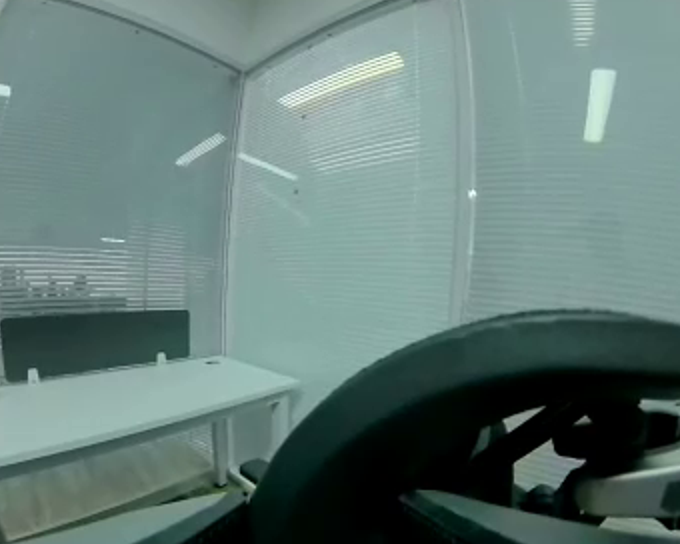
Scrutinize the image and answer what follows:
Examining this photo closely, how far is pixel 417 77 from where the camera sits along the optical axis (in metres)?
1.074

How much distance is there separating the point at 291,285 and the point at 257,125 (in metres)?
0.894

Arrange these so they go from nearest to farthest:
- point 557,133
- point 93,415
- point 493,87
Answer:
1. point 93,415
2. point 557,133
3. point 493,87

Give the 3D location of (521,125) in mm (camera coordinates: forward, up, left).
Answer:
(862, 477, -549)

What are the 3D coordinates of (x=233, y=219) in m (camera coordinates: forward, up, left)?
(1.555, 0.290, 0.551)

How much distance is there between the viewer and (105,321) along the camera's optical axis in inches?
40.23

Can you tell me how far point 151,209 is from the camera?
49.30 inches

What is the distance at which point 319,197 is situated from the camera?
125.1 centimetres

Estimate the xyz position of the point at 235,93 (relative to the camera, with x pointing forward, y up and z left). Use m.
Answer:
(1.647, 1.054, 0.579)

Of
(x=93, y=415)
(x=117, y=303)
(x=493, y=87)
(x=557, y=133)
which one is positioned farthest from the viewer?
(x=117, y=303)

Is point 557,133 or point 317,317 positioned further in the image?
point 317,317

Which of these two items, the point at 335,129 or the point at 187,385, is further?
the point at 335,129

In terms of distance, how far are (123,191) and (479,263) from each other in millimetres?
1399

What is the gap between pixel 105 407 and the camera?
0.696 m

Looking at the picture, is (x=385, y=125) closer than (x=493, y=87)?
No

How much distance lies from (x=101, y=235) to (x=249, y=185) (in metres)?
0.726

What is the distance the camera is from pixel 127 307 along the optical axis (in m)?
1.130

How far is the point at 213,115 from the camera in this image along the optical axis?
1530 mm

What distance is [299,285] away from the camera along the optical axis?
125.5 cm

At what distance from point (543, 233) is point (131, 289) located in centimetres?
152.8

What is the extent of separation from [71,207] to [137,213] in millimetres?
280

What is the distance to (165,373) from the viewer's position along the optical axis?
3.584ft

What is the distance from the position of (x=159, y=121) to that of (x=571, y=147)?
5.282 ft
